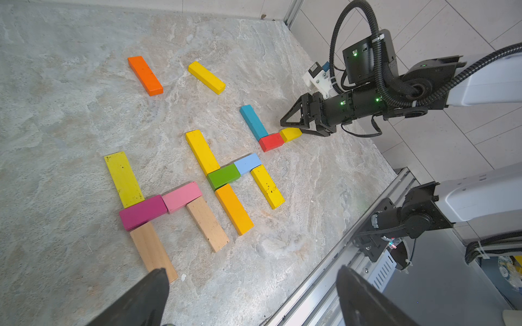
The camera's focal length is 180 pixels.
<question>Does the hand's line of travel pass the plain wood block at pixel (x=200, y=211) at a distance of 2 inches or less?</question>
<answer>No</answer>
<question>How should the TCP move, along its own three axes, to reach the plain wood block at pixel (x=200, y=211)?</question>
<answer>3.6 inches left; 4.3 inches down; 7.4 inches forward</answer>
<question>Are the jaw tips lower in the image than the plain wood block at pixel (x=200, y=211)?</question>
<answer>Yes</answer>
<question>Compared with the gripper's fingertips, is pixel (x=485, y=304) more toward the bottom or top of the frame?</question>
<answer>Bottom</answer>
